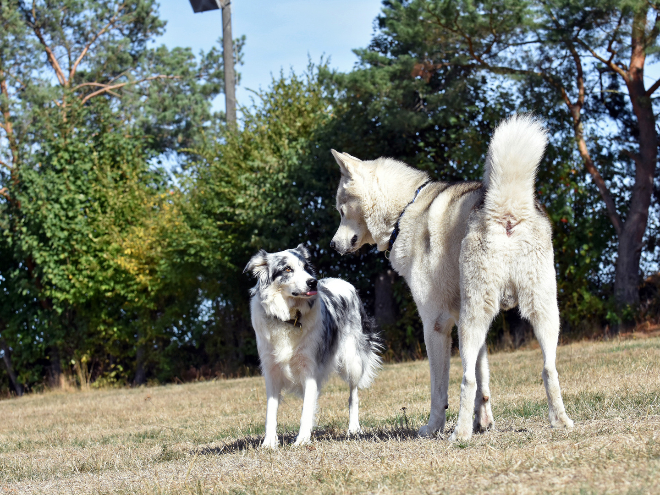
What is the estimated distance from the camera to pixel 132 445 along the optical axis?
6256mm

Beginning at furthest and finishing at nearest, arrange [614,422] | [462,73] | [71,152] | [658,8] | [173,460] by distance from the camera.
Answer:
[71,152] > [462,73] > [658,8] > [173,460] > [614,422]

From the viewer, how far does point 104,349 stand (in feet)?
59.4

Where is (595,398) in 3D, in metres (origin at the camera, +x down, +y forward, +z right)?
(1.29, 5.55, 2.26)

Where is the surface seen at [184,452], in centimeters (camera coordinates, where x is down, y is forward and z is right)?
(176, 566, -125)

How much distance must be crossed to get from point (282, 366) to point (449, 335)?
1575mm

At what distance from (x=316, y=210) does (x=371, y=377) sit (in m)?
8.61

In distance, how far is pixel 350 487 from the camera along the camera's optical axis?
324 centimetres

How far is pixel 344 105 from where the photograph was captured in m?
15.8

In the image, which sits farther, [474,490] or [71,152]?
[71,152]

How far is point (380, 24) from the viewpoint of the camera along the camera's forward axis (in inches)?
792

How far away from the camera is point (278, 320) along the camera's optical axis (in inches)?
219

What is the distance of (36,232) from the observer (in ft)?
57.5

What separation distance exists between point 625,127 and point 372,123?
5803 millimetres

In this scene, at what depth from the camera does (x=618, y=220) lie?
13.5 metres

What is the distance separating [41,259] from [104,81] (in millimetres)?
10082

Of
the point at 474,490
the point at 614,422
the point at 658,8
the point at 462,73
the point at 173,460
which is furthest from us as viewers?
the point at 462,73

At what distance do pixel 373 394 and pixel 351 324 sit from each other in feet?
7.77

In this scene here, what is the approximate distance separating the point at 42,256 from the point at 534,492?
16.7m

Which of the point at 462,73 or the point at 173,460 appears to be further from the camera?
the point at 462,73

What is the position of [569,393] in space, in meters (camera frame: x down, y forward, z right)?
(1.36, 6.06, 2.23)

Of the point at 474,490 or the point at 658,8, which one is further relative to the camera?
the point at 658,8

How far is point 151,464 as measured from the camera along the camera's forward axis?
5045 mm
